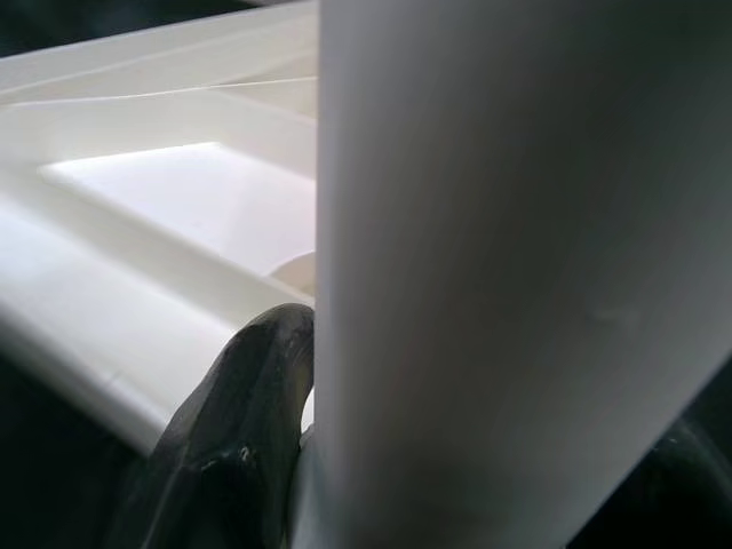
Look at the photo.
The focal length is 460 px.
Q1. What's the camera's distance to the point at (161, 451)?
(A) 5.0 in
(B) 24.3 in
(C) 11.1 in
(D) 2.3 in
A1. D

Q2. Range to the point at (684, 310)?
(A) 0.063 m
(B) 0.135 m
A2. A

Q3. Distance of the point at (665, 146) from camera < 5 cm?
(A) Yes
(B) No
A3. B

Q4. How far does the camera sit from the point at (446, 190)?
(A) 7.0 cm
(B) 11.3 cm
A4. A

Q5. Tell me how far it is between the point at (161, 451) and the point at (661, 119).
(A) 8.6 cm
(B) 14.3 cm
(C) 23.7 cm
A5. A

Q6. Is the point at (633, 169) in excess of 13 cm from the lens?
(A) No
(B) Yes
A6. A

